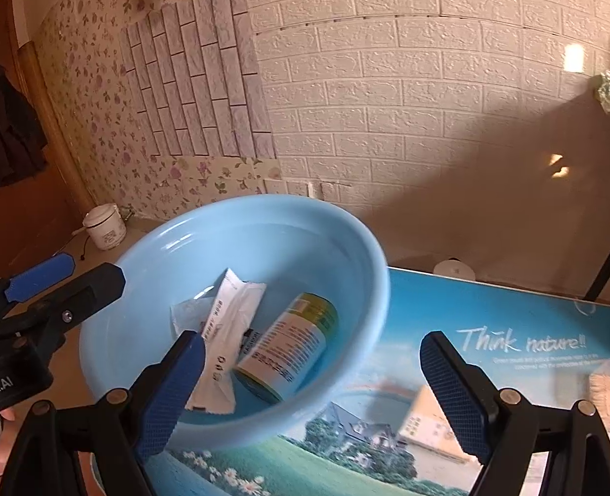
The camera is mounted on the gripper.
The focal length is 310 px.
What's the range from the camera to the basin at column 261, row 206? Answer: 31.5cm
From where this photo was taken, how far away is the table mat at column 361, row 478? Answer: 16.9cm
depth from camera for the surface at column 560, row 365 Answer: 19.4cm
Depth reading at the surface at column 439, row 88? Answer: 59.1cm
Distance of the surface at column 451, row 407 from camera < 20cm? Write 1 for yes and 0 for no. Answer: 1
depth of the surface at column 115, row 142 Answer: 124.1cm
